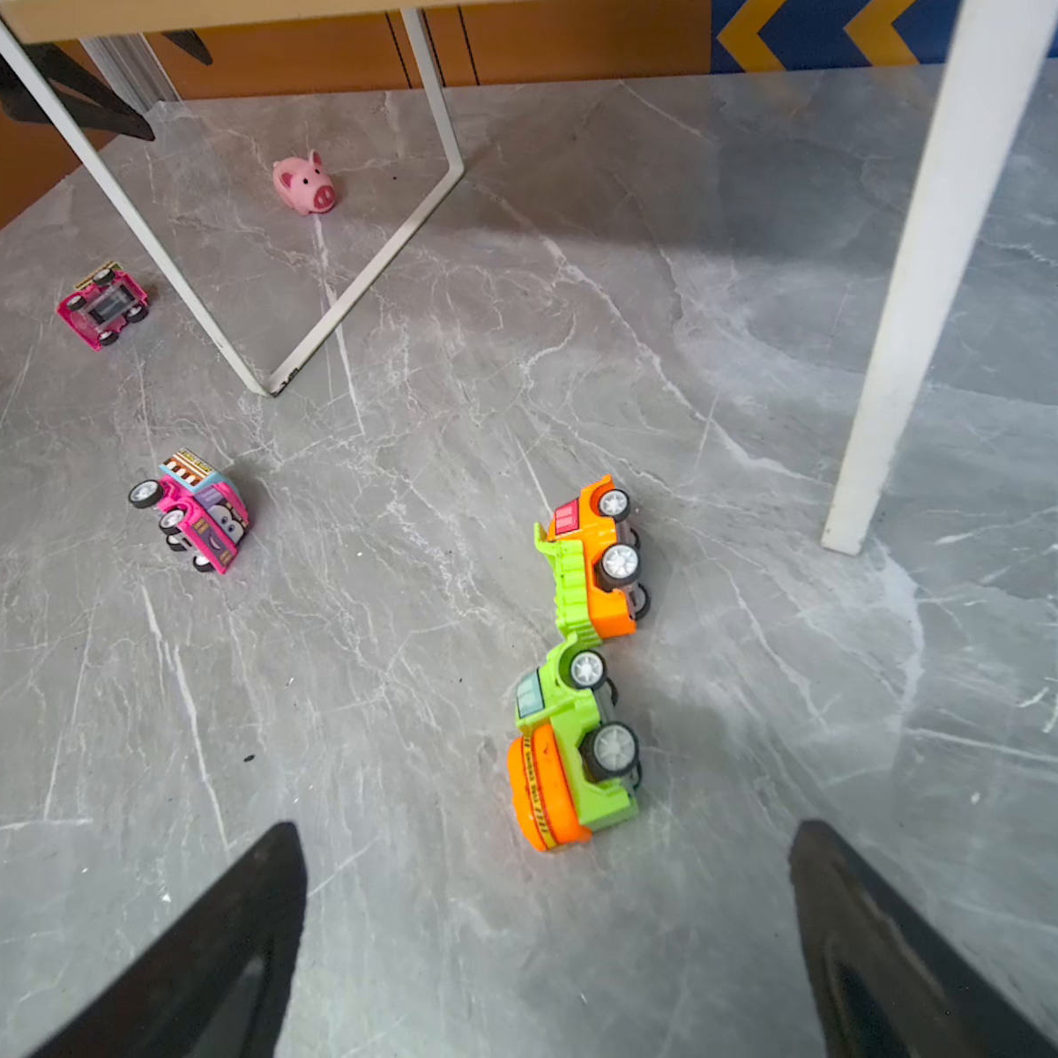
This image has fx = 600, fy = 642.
How wide does the green-orange car measure? Round it. 3 cm
